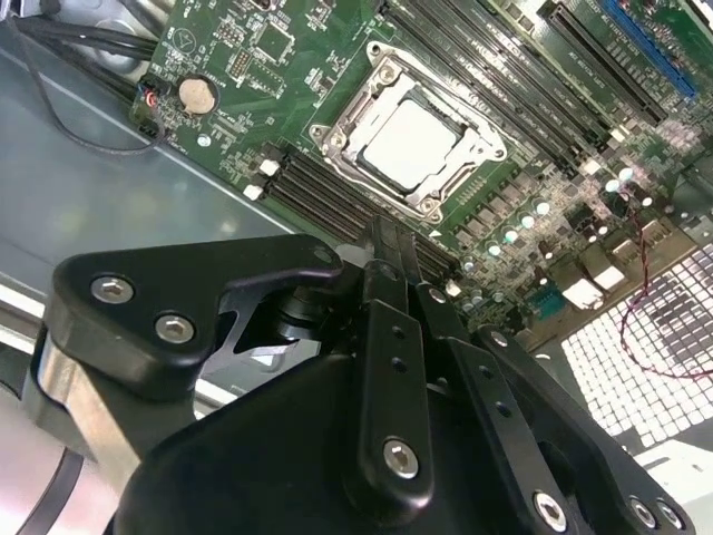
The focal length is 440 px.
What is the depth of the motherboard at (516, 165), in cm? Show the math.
Actual size ≈ 30.4 cm
Edges: (201, 165), (693, 165)
Apparent size = 693 - 201 = 492 px
Depth = focal length × actual size / apparent size = 440 × 30.4 / 492 = 27.2 cm
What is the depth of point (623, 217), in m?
0.27
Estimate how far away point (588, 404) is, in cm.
26.3
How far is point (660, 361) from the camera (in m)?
0.24
